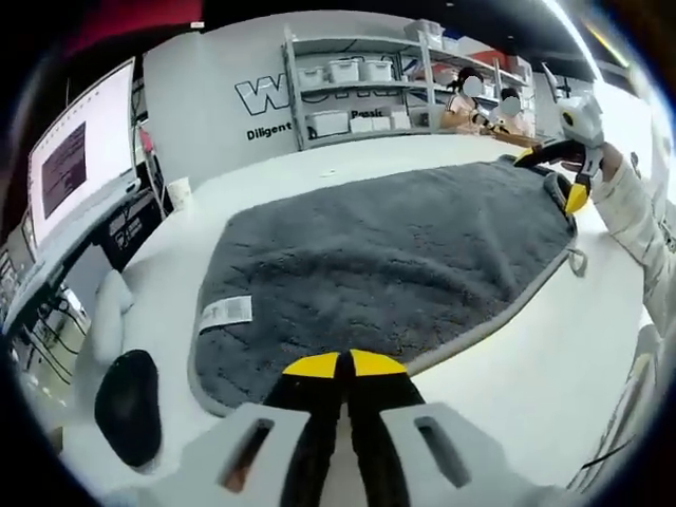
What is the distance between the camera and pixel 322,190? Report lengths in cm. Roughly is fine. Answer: approx. 38 cm
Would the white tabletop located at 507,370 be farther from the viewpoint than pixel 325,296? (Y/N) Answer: N
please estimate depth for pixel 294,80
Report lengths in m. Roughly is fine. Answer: approx. 1.54 m
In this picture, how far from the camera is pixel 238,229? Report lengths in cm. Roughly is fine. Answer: approx. 29 cm
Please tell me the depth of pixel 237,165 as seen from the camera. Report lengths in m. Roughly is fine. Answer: approx. 2.29 m
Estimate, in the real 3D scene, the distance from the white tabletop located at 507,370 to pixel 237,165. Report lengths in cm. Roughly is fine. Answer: approx. 281 cm
